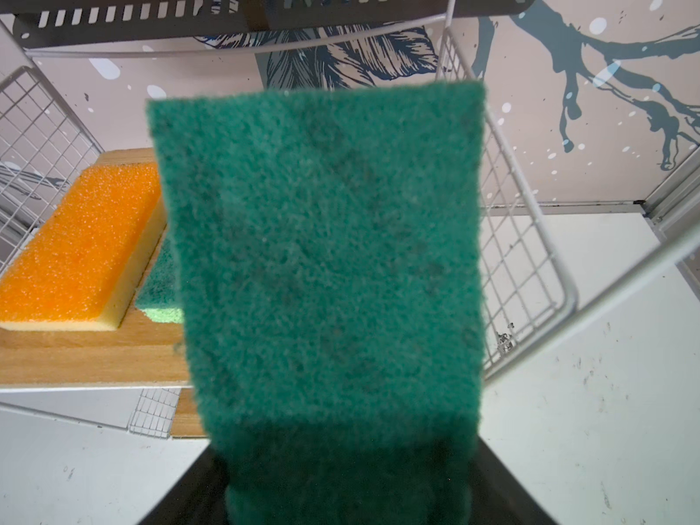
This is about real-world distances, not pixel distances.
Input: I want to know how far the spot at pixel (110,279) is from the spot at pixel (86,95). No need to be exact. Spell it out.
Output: Forty-one centimetres
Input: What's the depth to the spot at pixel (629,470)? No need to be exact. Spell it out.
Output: Thirty-three centimetres
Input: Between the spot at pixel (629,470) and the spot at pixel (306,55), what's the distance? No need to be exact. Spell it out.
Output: Fifty-nine centimetres
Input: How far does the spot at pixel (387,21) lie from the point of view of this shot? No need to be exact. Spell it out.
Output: Twenty centimetres
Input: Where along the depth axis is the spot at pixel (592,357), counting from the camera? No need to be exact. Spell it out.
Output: Thirty-nine centimetres
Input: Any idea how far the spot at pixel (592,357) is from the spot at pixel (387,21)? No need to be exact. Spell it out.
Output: Forty-four centimetres
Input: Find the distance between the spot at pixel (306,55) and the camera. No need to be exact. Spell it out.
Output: Thirty-seven centimetres
